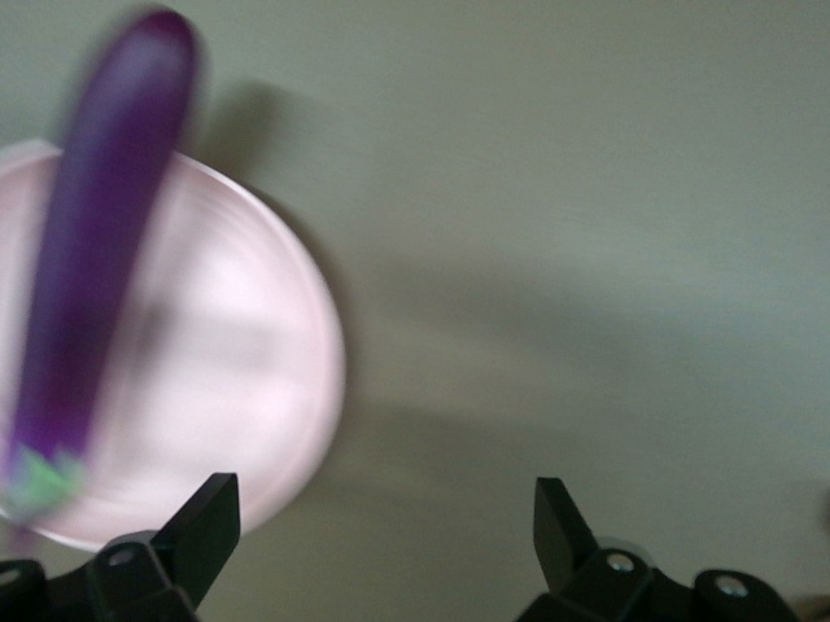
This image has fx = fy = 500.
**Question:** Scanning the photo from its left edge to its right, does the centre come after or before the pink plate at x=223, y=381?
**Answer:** After

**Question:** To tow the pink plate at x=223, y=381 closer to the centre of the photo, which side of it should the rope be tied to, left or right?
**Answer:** Right

